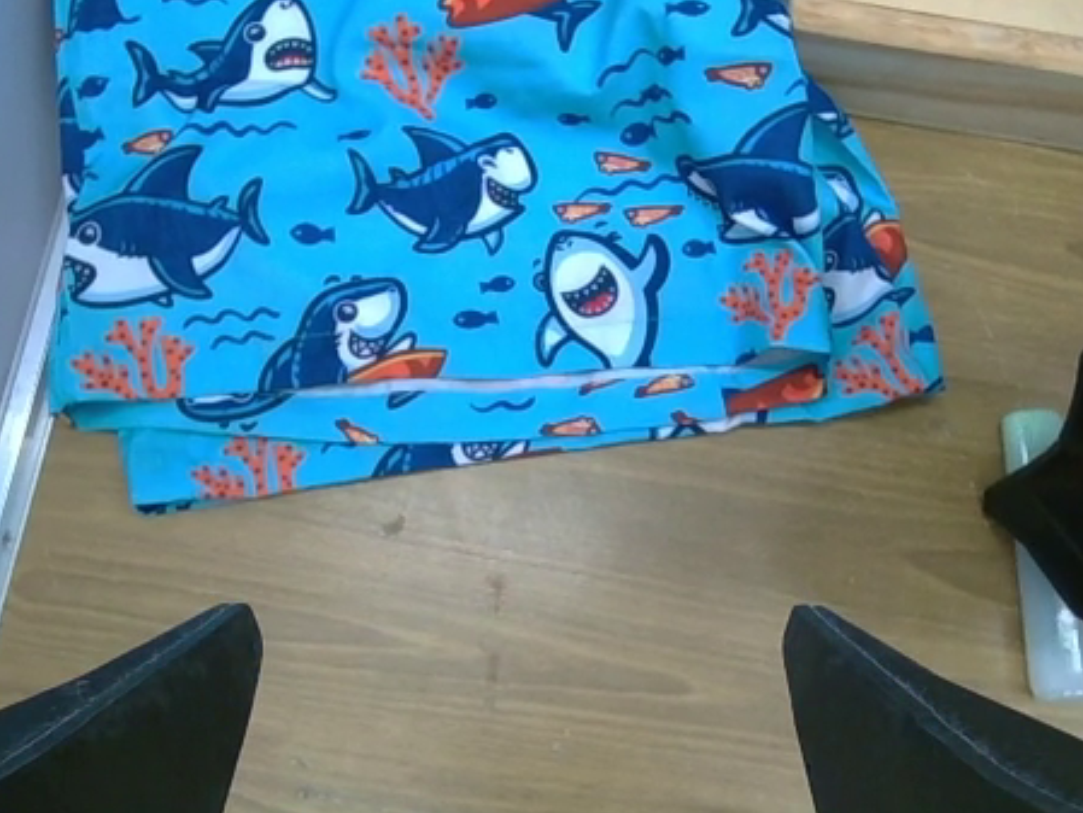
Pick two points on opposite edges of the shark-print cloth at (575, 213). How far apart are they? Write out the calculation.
True size ≈ 33.8 cm
Endpoints: (71, 213), (896, 213)
Apparent size = 896 − 71 = 825 px
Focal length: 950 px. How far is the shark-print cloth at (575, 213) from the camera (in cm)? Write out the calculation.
Distance from the camera = focal length × true size / apparent size = 950 × 33.8 / 825 = 38.9 cm
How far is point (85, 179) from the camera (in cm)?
38.3
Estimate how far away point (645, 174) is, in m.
0.402
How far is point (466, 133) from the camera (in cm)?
39.8
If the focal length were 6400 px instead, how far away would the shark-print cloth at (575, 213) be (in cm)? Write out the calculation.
Distance from the camera = focal length × true size / apparent size = 6400 × 33.8 / 825 = 262.2 cm
